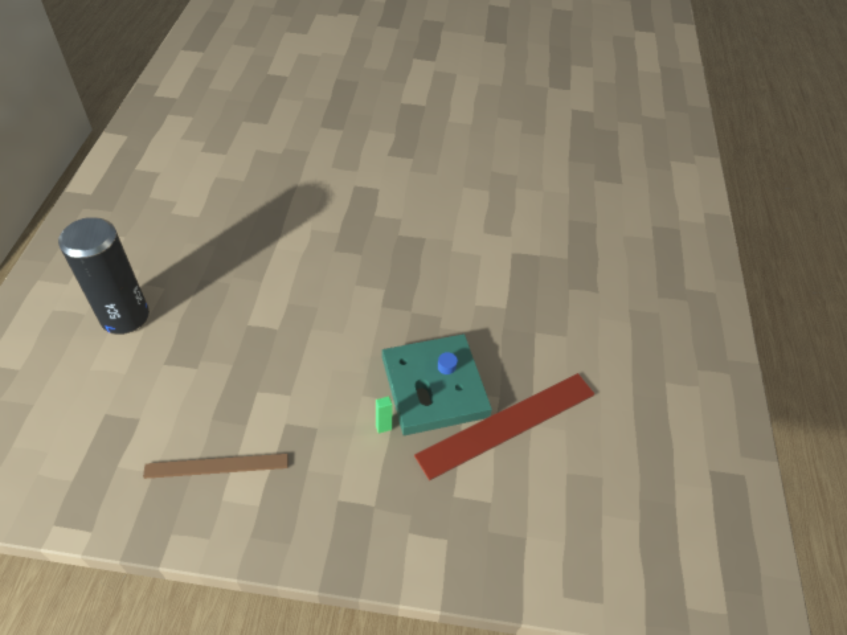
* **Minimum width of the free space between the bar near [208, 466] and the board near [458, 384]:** 11.6 cm
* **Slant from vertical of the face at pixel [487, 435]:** 90°
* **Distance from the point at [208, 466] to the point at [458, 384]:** 26.1 cm
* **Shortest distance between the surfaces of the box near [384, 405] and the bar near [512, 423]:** 3.6 cm
